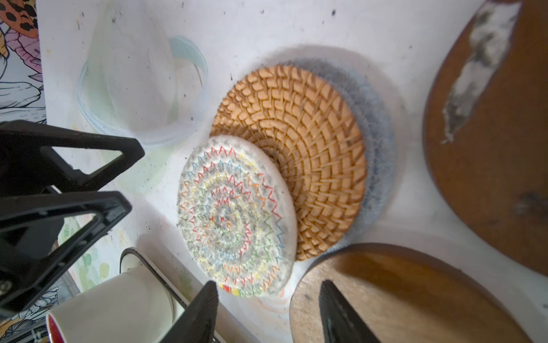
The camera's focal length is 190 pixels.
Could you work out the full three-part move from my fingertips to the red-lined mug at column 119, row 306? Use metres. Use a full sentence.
Relative to the gripper's fingertips, the red-lined mug at column 119, row 306 is positioned 0.140m left, 0.093m down and 0.053m forward.
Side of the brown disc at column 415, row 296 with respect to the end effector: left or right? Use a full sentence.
To center on the brown disc at column 415, row 296, the arm must translate right.
